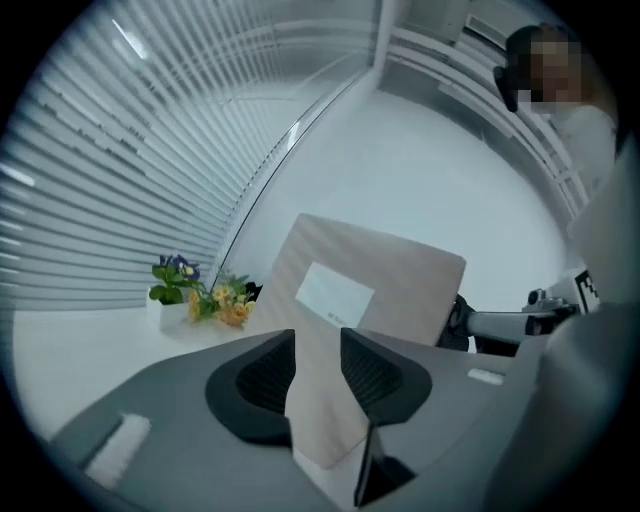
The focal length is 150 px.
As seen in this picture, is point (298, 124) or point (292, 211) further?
point (292, 211)

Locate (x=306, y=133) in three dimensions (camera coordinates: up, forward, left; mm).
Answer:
(483, 511, 67)

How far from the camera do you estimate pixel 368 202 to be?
2.431 feet

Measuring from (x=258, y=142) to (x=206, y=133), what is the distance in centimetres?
18.9

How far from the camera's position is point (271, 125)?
1.282 ft

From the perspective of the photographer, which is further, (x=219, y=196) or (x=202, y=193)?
(x=219, y=196)

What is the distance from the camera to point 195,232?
1.094ft

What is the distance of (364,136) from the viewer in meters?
0.808

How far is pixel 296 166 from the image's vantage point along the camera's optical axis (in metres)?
0.574

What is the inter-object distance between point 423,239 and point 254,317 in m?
0.803

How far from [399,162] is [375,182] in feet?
0.757

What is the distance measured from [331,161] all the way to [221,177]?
2.096 feet

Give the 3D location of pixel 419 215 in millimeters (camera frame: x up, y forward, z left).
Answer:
(202, 711, -511)

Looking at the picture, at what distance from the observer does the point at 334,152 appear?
79.4 cm

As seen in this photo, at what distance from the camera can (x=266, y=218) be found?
1.829 feet

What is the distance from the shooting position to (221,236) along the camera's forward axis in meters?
0.436

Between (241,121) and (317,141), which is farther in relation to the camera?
(317,141)
